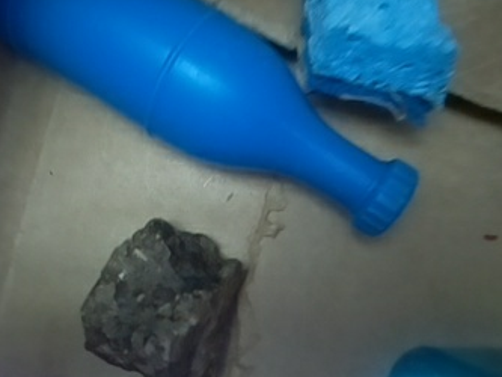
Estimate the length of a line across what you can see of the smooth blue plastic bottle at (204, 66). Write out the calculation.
True size ≈ 3.1 cm
Endpoints: (161, 139), (233, 19)
Size in the image = √((233 - 161)² + (139 - 19)²) = 140 px
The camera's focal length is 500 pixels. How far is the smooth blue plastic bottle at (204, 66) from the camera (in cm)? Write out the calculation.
Depth = focal length × true size / size in the image = 500 × 3.1 / 140 = 11.1 cm
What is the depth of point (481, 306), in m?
0.119
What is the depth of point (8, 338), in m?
0.127
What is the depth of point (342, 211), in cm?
12.5
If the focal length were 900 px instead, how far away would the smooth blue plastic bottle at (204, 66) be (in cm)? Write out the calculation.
Depth = focal length × true size / size in the image = 900 × 3.1 / 140 = 19.9 cm
